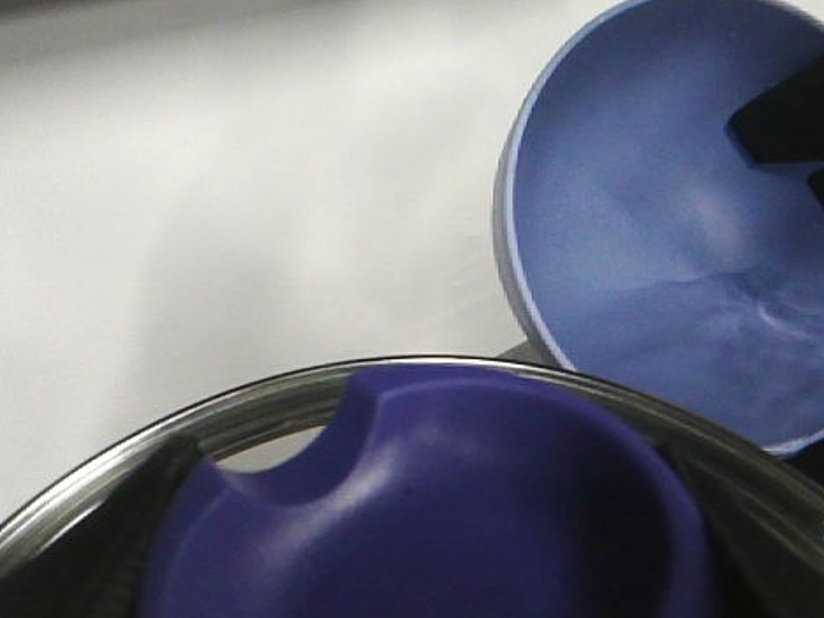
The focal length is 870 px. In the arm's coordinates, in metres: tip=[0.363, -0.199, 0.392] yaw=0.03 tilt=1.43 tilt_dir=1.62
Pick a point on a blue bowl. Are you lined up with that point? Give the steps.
Blue bowl: pixel (678, 272)
Spot straight below the gripper: (420, 501)
Error right in the image ≈ 0.094 m
Error up in the image ≈ 0.208 m
Image right, in the arm's axes = (cos(yaw), sin(yaw)) = (cos(0.03), sin(0.03)) = (1.000, 0.030)
Image up, in the arm's axes = (-sin(yaw), cos(yaw)) = (-0.030, 1.000)
Move = error right × image right + error up × image up = 0.094 × (1.000, 0.030) + 0.208 × (-0.030, 1.000) = (0.088, 0.211) m
Target = tip + move = (0.363, -0.199) + (0.088, 0.211) = (0.451, 0.012) m
Distance to move = √(0.088² + 0.211²) = 0.229 m
Lined up (within 0.02 m)? 0.229 ≥ 0.02, so no
